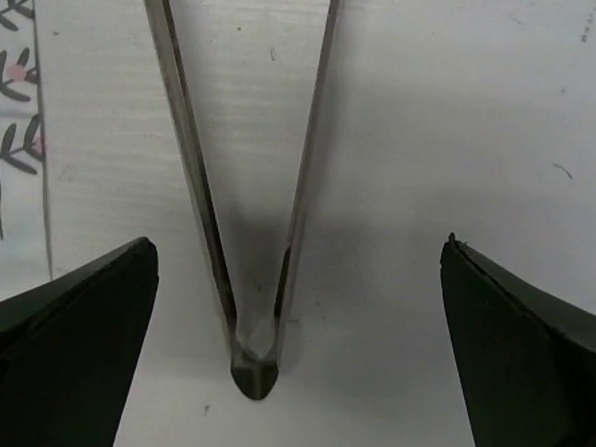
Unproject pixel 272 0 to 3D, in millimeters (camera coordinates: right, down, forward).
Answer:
(-8, -72, 167)

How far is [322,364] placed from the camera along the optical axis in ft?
0.710

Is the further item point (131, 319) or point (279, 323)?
point (279, 323)

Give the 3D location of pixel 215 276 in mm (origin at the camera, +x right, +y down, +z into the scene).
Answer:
(-31, 20, 202)

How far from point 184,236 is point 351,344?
0.256 feet

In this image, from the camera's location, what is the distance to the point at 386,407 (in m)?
0.223

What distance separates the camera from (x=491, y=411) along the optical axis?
4.29 inches

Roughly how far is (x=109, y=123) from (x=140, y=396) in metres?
0.114

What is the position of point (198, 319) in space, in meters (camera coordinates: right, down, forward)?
(-0.039, 0.037, 0.210)

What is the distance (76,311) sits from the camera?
0.341 ft

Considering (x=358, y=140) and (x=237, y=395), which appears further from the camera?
(x=237, y=395)

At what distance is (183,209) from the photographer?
194 millimetres

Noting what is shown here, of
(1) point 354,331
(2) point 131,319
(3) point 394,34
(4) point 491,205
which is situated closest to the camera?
(2) point 131,319

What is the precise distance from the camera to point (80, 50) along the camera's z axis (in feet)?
0.573

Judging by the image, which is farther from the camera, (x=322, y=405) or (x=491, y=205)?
(x=322, y=405)

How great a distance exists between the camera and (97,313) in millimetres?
114

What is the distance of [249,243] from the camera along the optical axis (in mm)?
198

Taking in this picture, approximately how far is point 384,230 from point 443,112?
48 mm

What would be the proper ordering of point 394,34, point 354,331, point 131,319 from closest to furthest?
point 131,319
point 394,34
point 354,331

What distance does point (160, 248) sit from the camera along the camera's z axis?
20.0 cm

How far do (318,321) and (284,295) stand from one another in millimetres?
18

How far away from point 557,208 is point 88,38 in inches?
6.91

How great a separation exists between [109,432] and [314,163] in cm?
10.5
